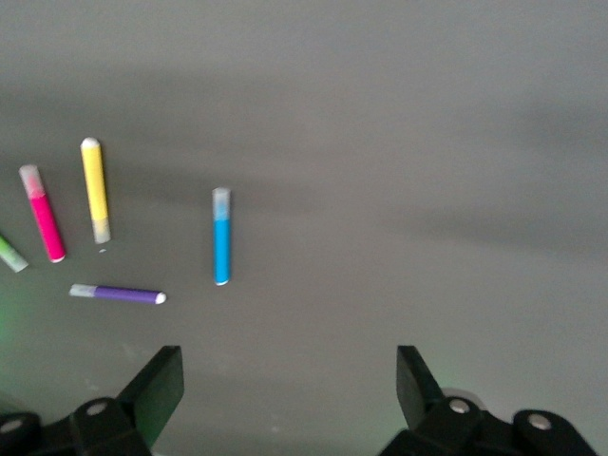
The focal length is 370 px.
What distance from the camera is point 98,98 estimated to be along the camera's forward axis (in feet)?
1.179

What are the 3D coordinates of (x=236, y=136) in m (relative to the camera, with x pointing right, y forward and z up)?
(-0.070, 0.366, 0.093)

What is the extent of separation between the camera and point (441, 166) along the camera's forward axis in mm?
361

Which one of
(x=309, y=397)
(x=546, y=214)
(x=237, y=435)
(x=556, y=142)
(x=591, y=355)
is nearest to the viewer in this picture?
(x=556, y=142)

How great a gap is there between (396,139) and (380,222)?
0.095 meters

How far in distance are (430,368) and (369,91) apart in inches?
15.63

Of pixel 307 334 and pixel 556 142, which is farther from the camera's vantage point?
pixel 307 334

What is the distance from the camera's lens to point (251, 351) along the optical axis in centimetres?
54.8

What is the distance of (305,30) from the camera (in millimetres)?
308

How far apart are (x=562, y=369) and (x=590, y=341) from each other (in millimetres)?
60

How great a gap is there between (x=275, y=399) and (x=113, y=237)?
0.364 metres

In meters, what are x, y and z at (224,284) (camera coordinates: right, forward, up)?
(-0.107, 0.479, -0.072)

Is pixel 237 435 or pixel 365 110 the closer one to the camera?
pixel 365 110

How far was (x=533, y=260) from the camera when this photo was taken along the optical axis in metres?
0.408

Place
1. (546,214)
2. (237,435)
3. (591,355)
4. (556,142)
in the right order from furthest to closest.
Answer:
1. (237,435)
2. (591,355)
3. (546,214)
4. (556,142)

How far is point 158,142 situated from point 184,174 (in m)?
0.041

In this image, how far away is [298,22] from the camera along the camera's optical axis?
12.02 inches

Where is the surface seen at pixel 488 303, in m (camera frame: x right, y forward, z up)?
(0.224, 0.448, -0.091)

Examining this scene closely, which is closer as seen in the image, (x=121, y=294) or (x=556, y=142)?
(x=556, y=142)

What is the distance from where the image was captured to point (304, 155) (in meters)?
0.370

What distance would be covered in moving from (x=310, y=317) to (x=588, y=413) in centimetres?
44.5

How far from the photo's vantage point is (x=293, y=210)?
406 mm

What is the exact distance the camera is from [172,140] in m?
0.375
